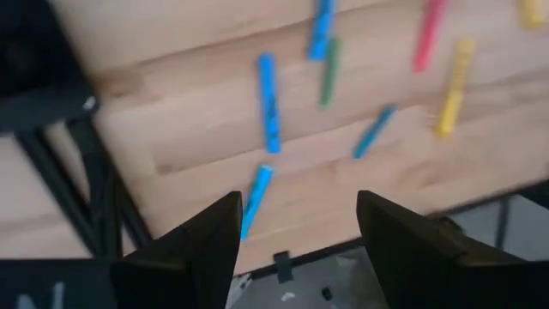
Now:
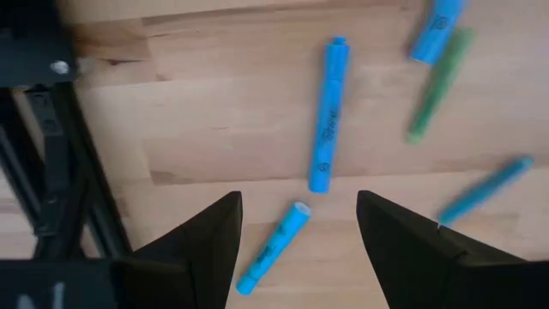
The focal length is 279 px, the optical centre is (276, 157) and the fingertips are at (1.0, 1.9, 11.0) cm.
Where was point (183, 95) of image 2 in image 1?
[172, 108]
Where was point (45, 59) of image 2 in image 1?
[79, 101]
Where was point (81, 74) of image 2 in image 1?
[99, 107]
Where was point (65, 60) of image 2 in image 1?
[92, 99]
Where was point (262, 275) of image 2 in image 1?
[250, 223]
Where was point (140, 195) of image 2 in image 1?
[150, 188]
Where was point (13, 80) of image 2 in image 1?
[56, 118]
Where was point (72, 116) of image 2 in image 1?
[95, 138]
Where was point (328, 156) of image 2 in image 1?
[275, 127]
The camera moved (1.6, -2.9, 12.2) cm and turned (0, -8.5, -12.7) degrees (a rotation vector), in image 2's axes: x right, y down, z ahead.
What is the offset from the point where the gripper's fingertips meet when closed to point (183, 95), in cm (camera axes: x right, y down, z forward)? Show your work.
In image 1: (172, 108)
Lens distortion: small
Without the rotation = (172, 108) rotated by (0, 8.5, 12.7) degrees = (229, 94)
Disparity in x = 229 - 183 = 46 px
Pixels from centre = 229 - 276 = -47 px
Depth = (focal length * move right - pixels from centre * move ahead) / disparity = (279 * 1.6 - (-47) * 12.2) / 46 = (446.4 - (-573.4)) / 46 = 1019.8 / 46 = 22.2 cm
Right of the camera = (x - centre x) * depth / focal length = (183 - 276) * 22.2 / 279 = -7.4 cm
Down from the camera = (y - centre y) * depth / focal length = (95 - 157) * 22.2 / 279 = -4.9 cm
Offset = (right, down, depth) - fingertips = (-7.4, -4.9, 22.2) - (1.0, 1.9, 11.0) = (-8.4, -6.8, 11.2) cm
Is that point where the fingertips would close? no
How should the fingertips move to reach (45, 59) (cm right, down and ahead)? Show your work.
In image 1: (79, 101)
Lens distortion: small
Without the rotation = (79, 101) rotated by (0, 8.5, 12.7) degrees = (150, 71)
Disparity in x = 150 - 45 = 105 px
Pixels from centre = 150 - 276 = -126 px
Depth = (focal length * move right - pixels from centre * move ahead) / disparity = (279 * 1.6 - (-126) * 12.2) / 105 = (446.4 - (-1537.2)) / 105 = 1983.6 / 105 = 18.9 cm
Right of the camera ~ -15.9 cm
Down from the camera ~ -6.7 cm
Offset = (right, down, depth) - fingertips = (-15.9, -6.7, 18.9) - (1.0, 1.9, 11.0) = (-16.9, -8.6, 7.9) cm
Is that point where the fingertips would close? no
